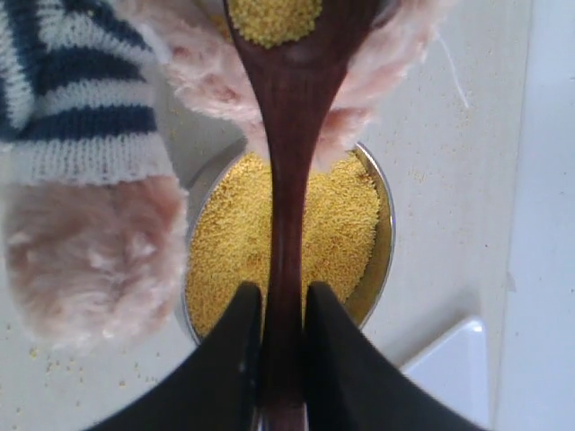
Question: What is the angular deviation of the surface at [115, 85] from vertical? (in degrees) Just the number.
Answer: 62

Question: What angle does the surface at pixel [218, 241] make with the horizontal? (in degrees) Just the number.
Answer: 8

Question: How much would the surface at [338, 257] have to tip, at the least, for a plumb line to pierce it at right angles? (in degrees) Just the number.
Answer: 23

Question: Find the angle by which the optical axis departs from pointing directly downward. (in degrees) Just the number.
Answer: 38

